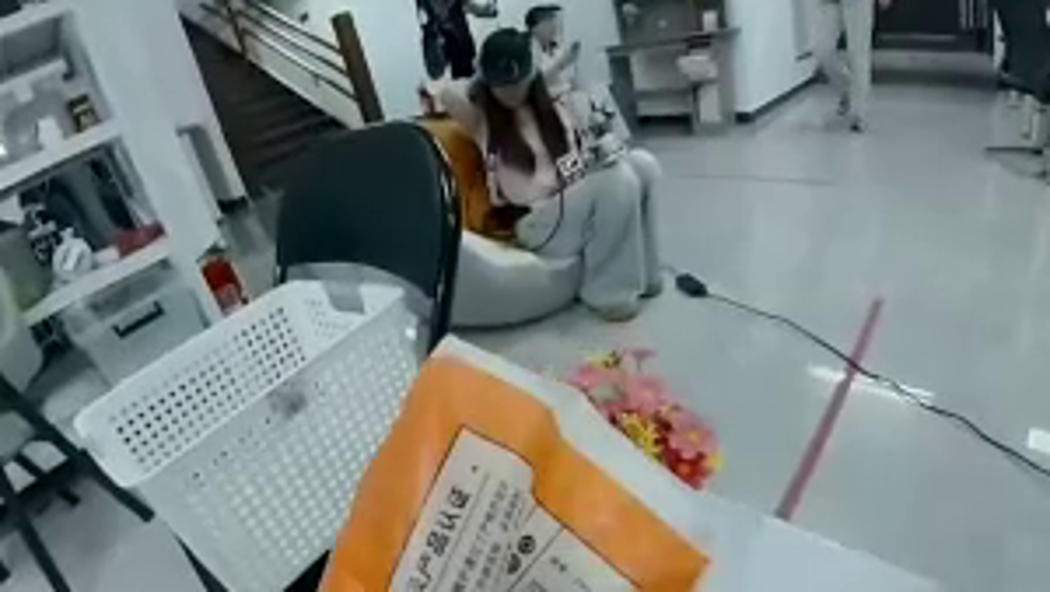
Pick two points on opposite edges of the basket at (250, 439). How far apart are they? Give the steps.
True size: about 31.9 cm
Opposite edges: (163, 517), (405, 305)
Size in the image = sqrt((405 - 163)^2 + (517 - 305)^2) = 322 px
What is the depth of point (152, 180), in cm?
180.0
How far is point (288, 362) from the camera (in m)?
0.751
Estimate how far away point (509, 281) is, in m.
1.609
